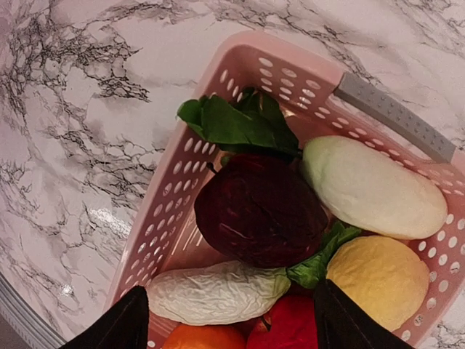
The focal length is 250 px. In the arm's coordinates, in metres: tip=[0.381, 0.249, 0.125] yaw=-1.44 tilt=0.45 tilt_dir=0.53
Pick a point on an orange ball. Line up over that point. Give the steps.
Orange ball: pixel (186, 337)
Spot straight below the gripper: (244, 255)
Offset right in the picture ≈ -0.050 m
Offset up in the picture ≈ -0.088 m
Picture right, in the arm's axes = (cos(yaw), sin(yaw)) = (cos(-1.44), sin(-1.44)) = (0.130, -0.991)
Picture up, in the arm's axes = (-sin(yaw), cos(yaw)) = (0.991, 0.130)
Move = offset right × picture right + offset up × picture up = -0.050 × (0.130, -0.991) + (-0.088) × (0.991, 0.130) = (-0.094, 0.038) m
New position = tip + move = (0.381, 0.249) + (-0.094, 0.038) = (0.287, 0.287) m
Distance to move = √((-0.094)² + 0.038²) = 0.101 m
Lined up to begin with (within 0.02 m)? 0.101 ≥ 0.02, so no
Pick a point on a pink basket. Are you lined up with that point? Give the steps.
Pink basket: pixel (318, 94)
Spot straight below the gripper: (244, 255)
Offset right in the picture ≈ 0.044 m
Offset up in the picture ≈ 0.096 m
Picture right, in the arm's axes = (cos(yaw), sin(yaw)) = (cos(-1.44), sin(-1.44)) = (0.130, -0.991)
Picture up, in the arm's axes = (-sin(yaw), cos(yaw)) = (0.991, 0.130)
Move = offset right × picture right + offset up × picture up = 0.044 × (0.130, -0.991) + 0.096 × (0.991, 0.130) = (0.101, -0.031) m
New position = tip + move = (0.381, 0.249) + (0.101, -0.031) = (0.482, 0.218) m
Distance to move = √(0.101² + (-0.031)²) = 0.106 m
Lined up (within 0.02 m)? 0.106 ≥ 0.02, so no
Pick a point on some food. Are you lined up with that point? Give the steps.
Food: pixel (378, 272)
Spot straight below the gripper: (244, 255)
Offset right in the picture ≈ 0.085 m
Offset up in the picture ≈ -0.011 m
Picture right, in the arm's axes = (cos(yaw), sin(yaw)) = (cos(-1.44), sin(-1.44)) = (0.130, -0.991)
Picture up, in the arm's axes = (-sin(yaw), cos(yaw)) = (0.991, 0.130)
Move = offset right × picture right + offset up × picture up = 0.085 × (0.130, -0.991) + (-0.011) × (0.991, 0.130) = (0.000, -0.086) m
New position = tip + move = (0.381, 0.249) + (0.000, -0.086) = (0.381, 0.163) m
Distance to move = √(0.000² + (-0.086)²) = 0.086 m
Lined up (within 0.02 m)? 0.086 ≥ 0.02, so no
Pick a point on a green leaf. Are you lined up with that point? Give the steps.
Green leaf: pixel (307, 273)
Spot straight below the gripper: (244, 255)
Offset right in the picture ≈ 0.044 m
Offset up in the picture ≈ -0.027 m
Picture right, in the arm's axes = (cos(yaw), sin(yaw)) = (cos(-1.44), sin(-1.44)) = (0.130, -0.991)
Picture up, in the arm's axes = (-sin(yaw), cos(yaw)) = (0.991, 0.130)
Move = offset right × picture right + offset up × picture up = 0.044 × (0.130, -0.991) + (-0.027) × (0.991, 0.130) = (-0.021, -0.047) m
New position = tip + move = (0.381, 0.249) + (-0.021, -0.047) = (0.360, 0.202) m
Distance to move = √((-0.021)² + (-0.047)²) = 0.051 m
Lined up (within 0.02 m)? 0.051 ≥ 0.02, so no
